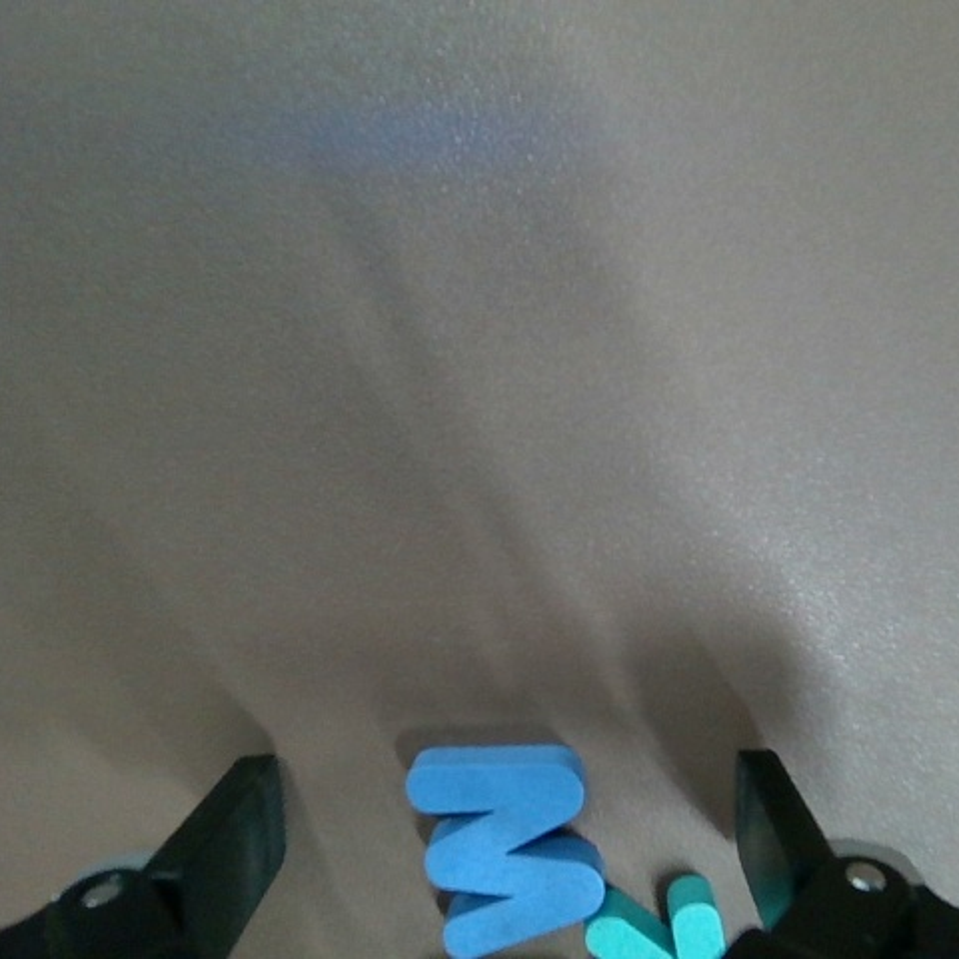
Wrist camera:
In the wrist view, how should the gripper be shifted to sit in line with the teal letter at (658, 924) in meters? Answer in a sentence.
=> Move 0.029 m to the right and 0.024 m down.
